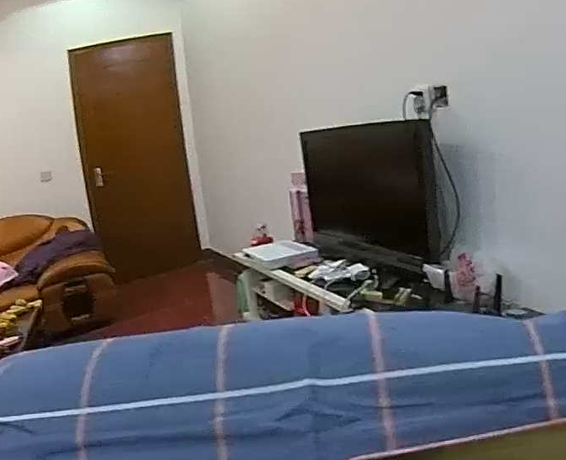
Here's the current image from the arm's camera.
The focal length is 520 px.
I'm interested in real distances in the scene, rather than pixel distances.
The straight-line distance between the spot at pixel (361, 60) and the spot at pixel (159, 316) is 6.8 feet.
The nearer to the camera, of the spot at pixel (361, 60) and the spot at pixel (293, 368), is the spot at pixel (293, 368).
The Euclidean distance from the spot at pixel (86, 305) to the spot at pixel (217, 75) measures 5.9 feet.
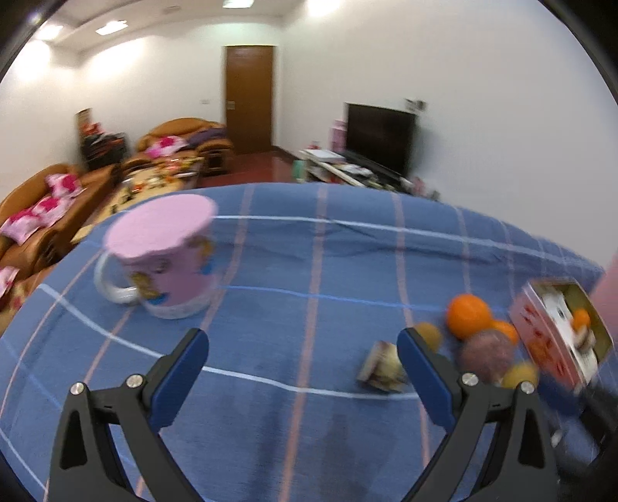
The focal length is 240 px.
The straight-line distance between the spot at pixel (392, 77) and the spot at pixel (351, 321) is 6.3 feet.
The nearer to the camera, of the spot at pixel (351, 321) and the spot at pixel (326, 362), is the spot at pixel (326, 362).
The Euclidean distance from the spot at pixel (310, 199) to the spot at pixel (408, 398) measures 0.7 feet.
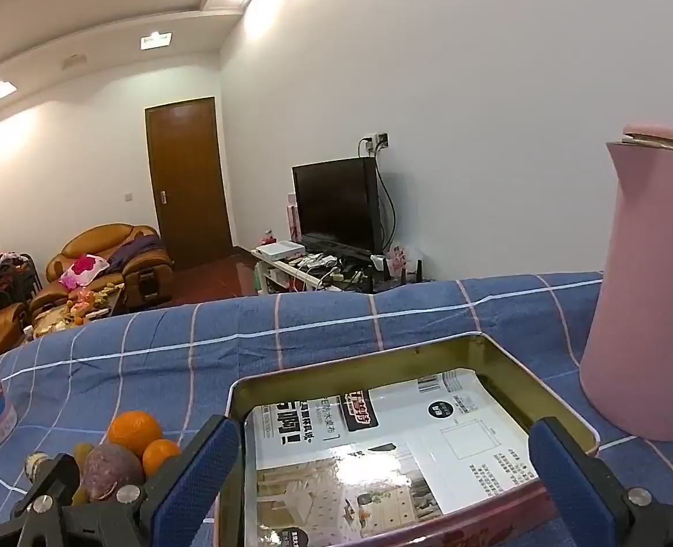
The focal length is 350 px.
The straight-line distance between the spot at pixel (159, 256) and the spot at pixel (667, 235) is 11.4 feet.
The nearer to the camera, of the spot at pixel (159, 256) and the spot at pixel (401, 266), is the spot at pixel (401, 266).
The Euclidean distance from the spot at pixel (230, 337) to the spot at pixel (210, 293) measures 10.0 feet.
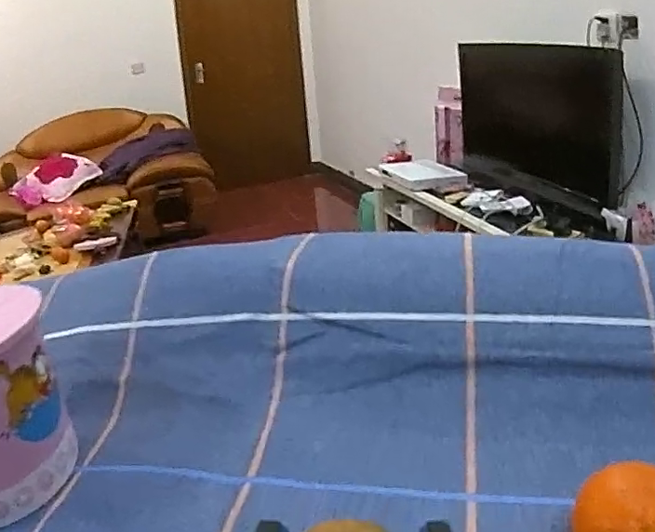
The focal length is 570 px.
The straight-line distance between the spot at pixel (568, 79) and the spot at pixel (26, 80) is 11.8 feet.
The nearer to the camera, of the spot at pixel (16, 349) and the spot at pixel (324, 346), is the spot at pixel (16, 349).
The Euclidean distance from the spot at pixel (324, 346) to the spot at pixel (292, 195) measures 12.4 feet.
